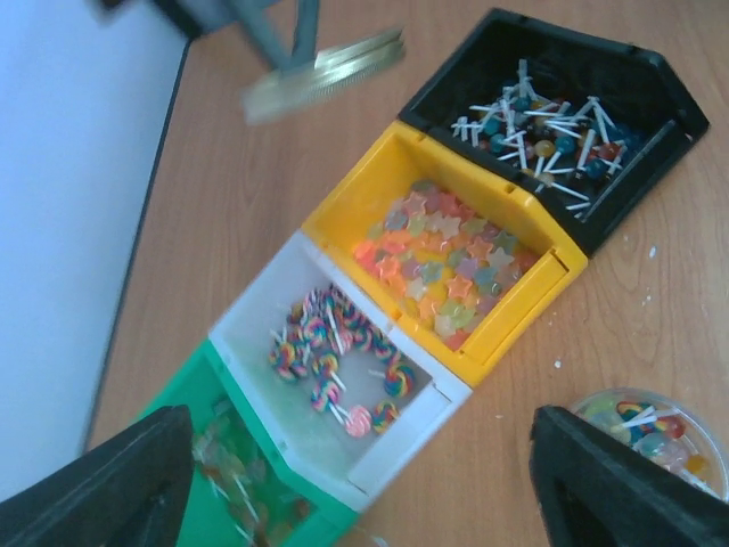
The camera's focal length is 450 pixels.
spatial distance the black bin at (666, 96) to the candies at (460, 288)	19.1 cm.
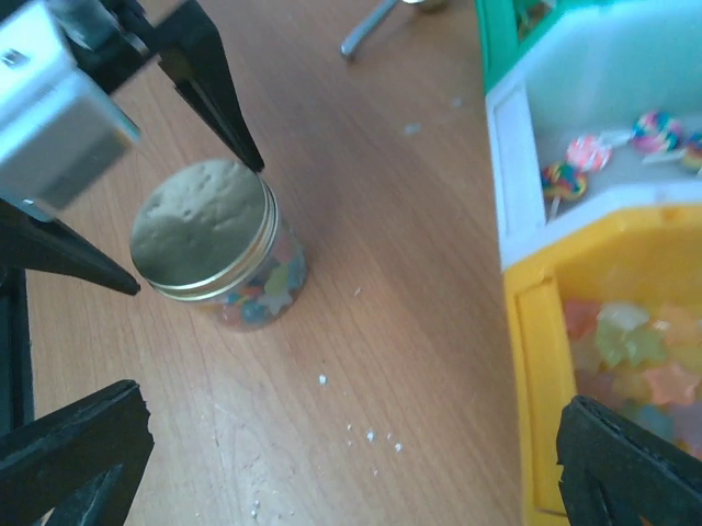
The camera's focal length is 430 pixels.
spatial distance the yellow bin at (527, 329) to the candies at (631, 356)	5.4 cm.
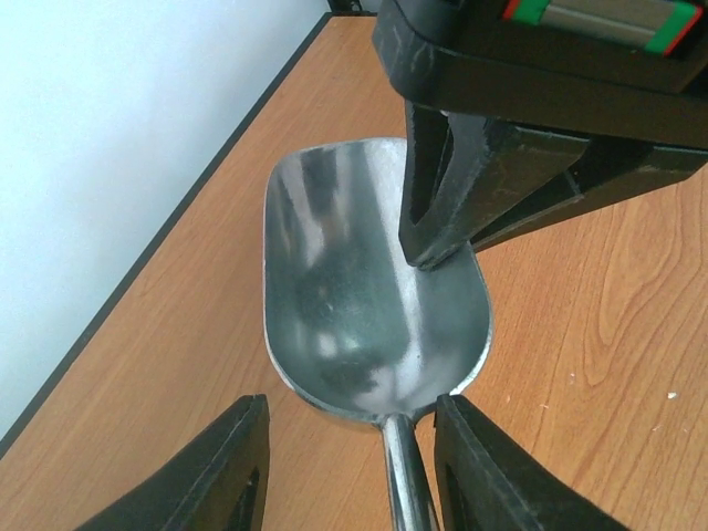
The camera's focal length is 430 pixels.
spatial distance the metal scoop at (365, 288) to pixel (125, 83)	36.1 cm.
